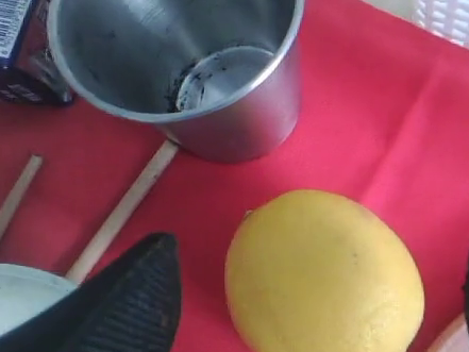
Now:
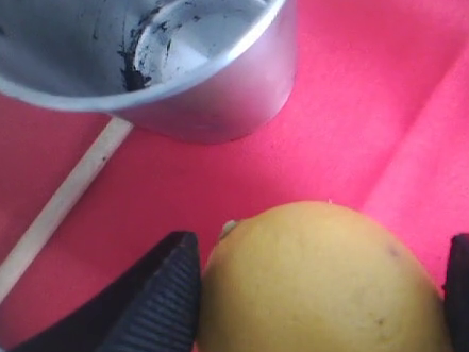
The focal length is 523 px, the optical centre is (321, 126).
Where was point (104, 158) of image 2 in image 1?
[155, 176]
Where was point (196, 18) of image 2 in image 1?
[223, 69]
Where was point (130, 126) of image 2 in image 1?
[175, 149]
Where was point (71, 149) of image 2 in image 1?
[130, 171]
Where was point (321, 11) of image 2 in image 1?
[318, 60]
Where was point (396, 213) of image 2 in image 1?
[382, 209]
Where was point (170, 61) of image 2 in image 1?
[204, 102]
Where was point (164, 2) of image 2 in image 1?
[198, 59]
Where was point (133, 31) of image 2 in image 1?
[176, 80]
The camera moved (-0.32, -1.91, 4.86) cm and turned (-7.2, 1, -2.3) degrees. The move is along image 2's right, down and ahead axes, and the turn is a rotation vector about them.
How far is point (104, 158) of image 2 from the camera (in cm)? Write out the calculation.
Match in image 1: (155, 176)
Lens distortion: small
With the camera's turn undone = (155, 176) rotated by (7.2, -1, 2.3) degrees = (145, 103)
Shift in y = 103 - 158 = -55 px
Pixels from centre = 103 - 126 = -23 px
Depth = (focal length · move down - pixels from centre · move ahead) / shift = (523 · (-1.91) - (-23) · 4.86) / (-55) = (-998.93 - (-111.78)) / (-55) = -887.15 / (-55) = 16.1 cm
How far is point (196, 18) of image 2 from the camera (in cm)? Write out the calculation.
Match in image 1: (223, 69)
Lens distortion: small
With the camera's turn undone = (223, 69) rotated by (7.2, -1, 2.3) degrees = (215, -3)
Shift in y = -3 - 18 = -21 px
Pixels from centre = -3 - 126 = -129 px
Depth = (focal length · move down - pixels from centre · move ahead) / shift = (523 · (-1.91) - (-129) · 4.86) / (-21) = (-998.93 - (-626.94)) / (-21) = -371.99 / (-21) = 17.7 cm
